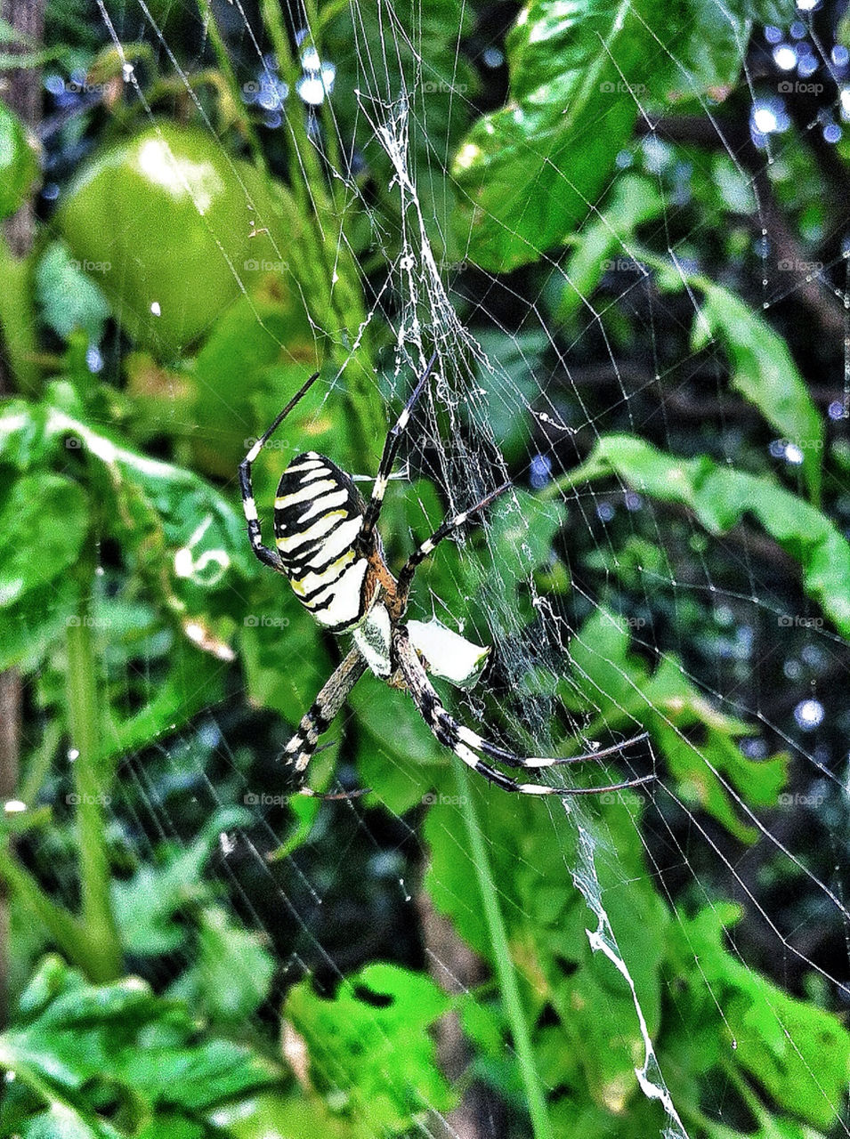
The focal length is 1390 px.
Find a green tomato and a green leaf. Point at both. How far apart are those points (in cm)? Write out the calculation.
Green tomato: at (171, 231), depth ≈ 34.1 cm
Green leaf: at (560, 930), depth ≈ 32.1 cm
Gap in the image plane ≈ 19.1 cm
Depth gap = 34.1 - 32.1 = 2.0 cm
Straight-line distance = √(gap in the image plane² + depth gap²) = √(19.1² + 2.0²) = 19.2 cm
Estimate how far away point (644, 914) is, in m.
0.314
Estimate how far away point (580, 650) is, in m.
0.328
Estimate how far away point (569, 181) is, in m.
0.300
